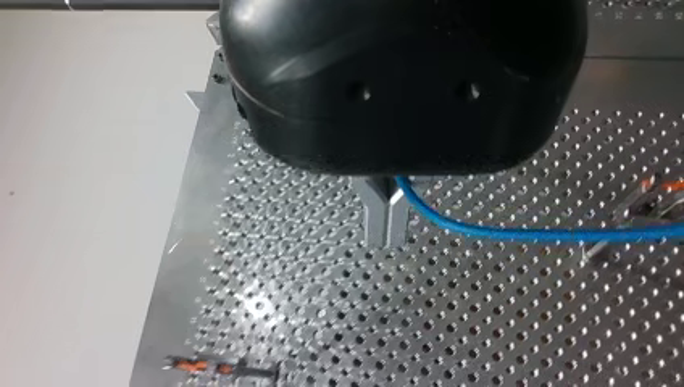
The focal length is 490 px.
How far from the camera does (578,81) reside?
511 mm

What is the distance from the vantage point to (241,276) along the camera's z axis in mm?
485

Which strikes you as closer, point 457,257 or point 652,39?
point 457,257

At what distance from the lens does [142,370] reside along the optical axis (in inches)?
18.30

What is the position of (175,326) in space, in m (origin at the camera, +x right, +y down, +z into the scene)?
(-0.165, 0.118, 0.475)

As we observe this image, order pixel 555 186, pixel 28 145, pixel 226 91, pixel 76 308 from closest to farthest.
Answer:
pixel 555 186 → pixel 76 308 → pixel 226 91 → pixel 28 145

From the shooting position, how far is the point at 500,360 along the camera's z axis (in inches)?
16.74

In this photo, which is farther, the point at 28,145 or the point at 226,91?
the point at 28,145

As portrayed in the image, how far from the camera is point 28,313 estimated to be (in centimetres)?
51.9

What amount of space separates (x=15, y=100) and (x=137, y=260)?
1.007 ft

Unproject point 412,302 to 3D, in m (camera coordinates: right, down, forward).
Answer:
(0.061, 0.091, 0.454)

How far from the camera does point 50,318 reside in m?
0.513

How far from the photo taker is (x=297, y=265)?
18.93 inches

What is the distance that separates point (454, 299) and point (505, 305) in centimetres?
4.5

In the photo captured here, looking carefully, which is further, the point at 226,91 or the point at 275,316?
the point at 226,91

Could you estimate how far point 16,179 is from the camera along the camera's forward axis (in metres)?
0.586

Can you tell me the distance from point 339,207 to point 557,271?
0.212 metres

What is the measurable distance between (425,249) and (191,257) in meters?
0.236

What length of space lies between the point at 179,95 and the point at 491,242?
405mm

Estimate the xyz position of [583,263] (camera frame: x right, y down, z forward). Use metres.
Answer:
(0.214, 0.054, 0.445)

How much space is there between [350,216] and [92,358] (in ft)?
0.963

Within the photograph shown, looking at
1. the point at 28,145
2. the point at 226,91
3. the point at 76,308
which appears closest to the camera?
the point at 76,308

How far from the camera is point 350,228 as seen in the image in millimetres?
487
